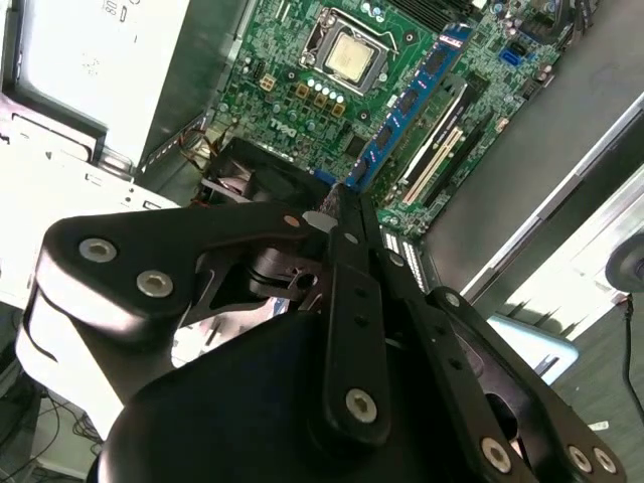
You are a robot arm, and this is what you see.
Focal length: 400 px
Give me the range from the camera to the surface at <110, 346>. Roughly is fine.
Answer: Around 7 cm
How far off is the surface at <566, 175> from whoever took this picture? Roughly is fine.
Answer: Around 24 cm
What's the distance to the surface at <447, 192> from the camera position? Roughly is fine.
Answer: Around 40 cm
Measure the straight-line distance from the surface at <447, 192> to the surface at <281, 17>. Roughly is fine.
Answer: Around 22 cm
